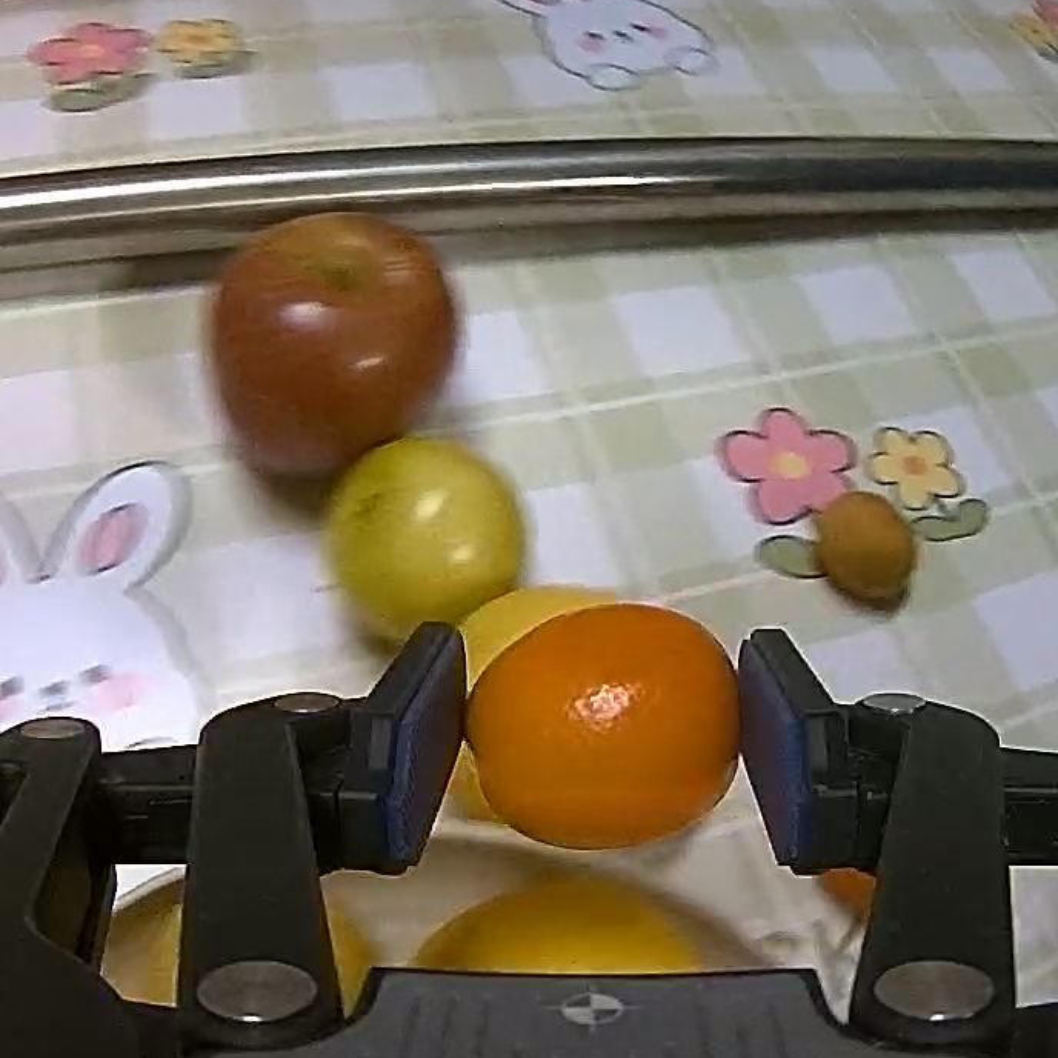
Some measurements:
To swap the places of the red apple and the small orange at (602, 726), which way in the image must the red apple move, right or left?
right

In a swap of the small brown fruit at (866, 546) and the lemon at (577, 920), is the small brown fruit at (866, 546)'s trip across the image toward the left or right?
left

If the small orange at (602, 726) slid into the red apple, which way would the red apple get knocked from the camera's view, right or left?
left

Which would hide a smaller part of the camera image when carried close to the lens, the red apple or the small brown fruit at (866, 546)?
the small brown fruit

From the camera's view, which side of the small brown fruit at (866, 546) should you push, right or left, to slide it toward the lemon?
right

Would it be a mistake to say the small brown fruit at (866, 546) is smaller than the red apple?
no

